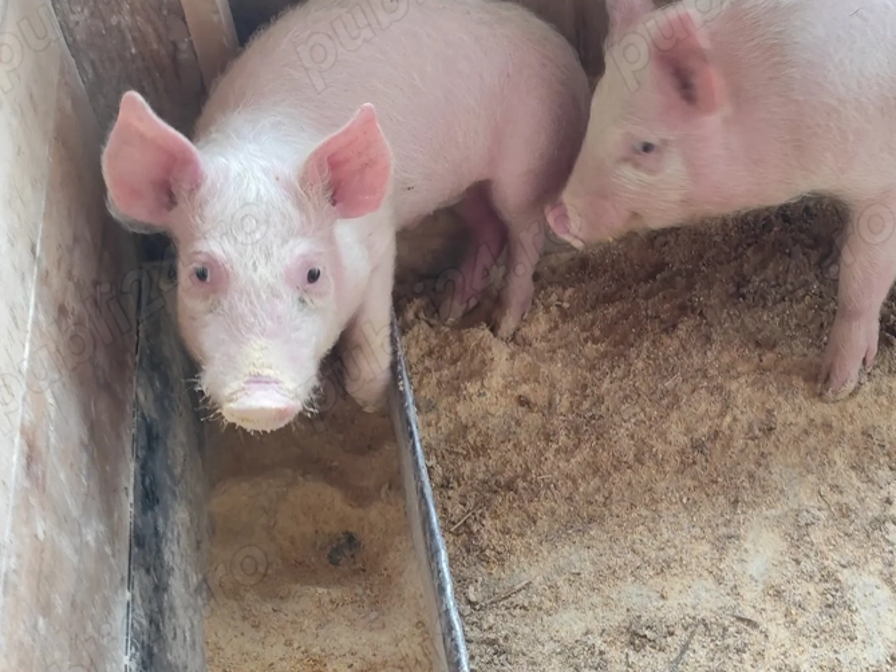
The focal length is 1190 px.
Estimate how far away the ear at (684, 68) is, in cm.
98.0
